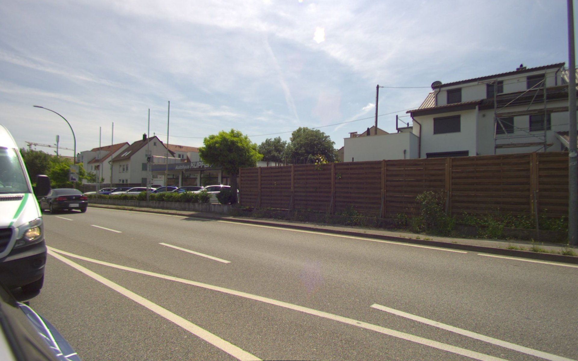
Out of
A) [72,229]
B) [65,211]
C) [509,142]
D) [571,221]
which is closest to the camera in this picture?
[571,221]

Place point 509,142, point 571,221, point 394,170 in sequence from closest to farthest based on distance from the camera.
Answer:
point 571,221, point 394,170, point 509,142

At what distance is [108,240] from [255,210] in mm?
5944

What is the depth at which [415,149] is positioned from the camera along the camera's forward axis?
70.9 ft

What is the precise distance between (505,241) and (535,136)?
1796cm

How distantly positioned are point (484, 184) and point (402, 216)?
2.31 meters

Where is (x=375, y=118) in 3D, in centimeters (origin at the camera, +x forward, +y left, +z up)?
(2917, -888, 579)

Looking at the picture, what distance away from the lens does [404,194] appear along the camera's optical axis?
9.18 meters

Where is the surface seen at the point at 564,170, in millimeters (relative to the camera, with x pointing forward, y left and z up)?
(6893, -6430, 194)

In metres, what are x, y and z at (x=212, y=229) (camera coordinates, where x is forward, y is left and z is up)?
(10.17, 2.42, -1.66)

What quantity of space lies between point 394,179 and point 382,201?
0.76 metres

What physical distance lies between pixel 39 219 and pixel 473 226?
9031 millimetres

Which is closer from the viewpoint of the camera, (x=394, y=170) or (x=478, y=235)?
(x=478, y=235)

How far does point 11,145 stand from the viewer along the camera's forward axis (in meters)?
4.69

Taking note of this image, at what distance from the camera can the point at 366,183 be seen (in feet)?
33.0

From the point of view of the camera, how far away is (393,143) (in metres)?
21.1

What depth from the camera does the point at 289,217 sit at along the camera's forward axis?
11.7m

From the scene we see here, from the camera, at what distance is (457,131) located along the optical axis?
20.9m

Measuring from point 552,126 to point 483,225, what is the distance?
57.5 ft

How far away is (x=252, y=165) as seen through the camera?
16610 mm

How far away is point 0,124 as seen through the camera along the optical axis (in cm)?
496

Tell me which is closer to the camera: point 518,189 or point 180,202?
point 518,189

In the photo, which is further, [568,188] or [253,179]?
[253,179]
